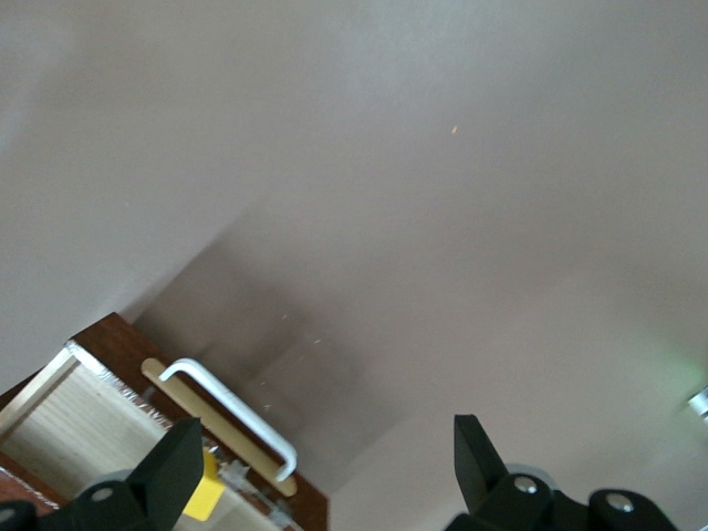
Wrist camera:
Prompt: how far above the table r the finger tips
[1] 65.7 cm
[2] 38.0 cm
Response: [2]

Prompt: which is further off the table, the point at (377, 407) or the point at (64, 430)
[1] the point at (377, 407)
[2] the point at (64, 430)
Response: [2]

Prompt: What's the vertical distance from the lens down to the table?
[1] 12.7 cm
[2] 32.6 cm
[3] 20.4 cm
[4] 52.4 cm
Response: [4]

